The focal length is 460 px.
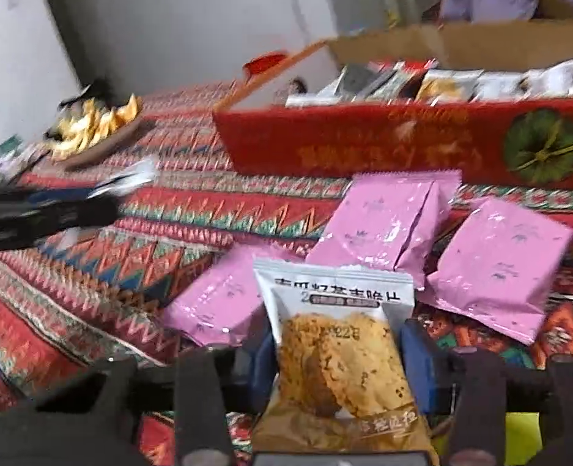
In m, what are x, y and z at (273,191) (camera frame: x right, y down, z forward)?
(-0.012, -0.036, 0.399)

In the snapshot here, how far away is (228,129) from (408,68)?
222 mm

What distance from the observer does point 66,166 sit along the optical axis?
0.703 meters

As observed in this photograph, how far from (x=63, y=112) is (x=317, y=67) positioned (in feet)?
7.566

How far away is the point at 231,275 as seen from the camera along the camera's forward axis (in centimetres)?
28.6

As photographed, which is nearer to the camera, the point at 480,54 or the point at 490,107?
the point at 490,107

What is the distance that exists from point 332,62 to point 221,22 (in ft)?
9.534

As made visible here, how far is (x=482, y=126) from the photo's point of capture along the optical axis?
0.276m

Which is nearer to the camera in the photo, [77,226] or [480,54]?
[77,226]

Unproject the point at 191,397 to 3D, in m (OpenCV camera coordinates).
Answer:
(-0.018, 0.030, 0.078)

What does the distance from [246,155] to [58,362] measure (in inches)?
9.66

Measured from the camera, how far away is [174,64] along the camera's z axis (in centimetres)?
359.9

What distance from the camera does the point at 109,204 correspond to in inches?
10.32

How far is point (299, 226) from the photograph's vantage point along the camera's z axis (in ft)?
1.123

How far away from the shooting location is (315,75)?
1.719 ft

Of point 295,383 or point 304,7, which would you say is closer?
point 295,383

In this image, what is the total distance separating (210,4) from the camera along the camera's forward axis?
118.80 inches
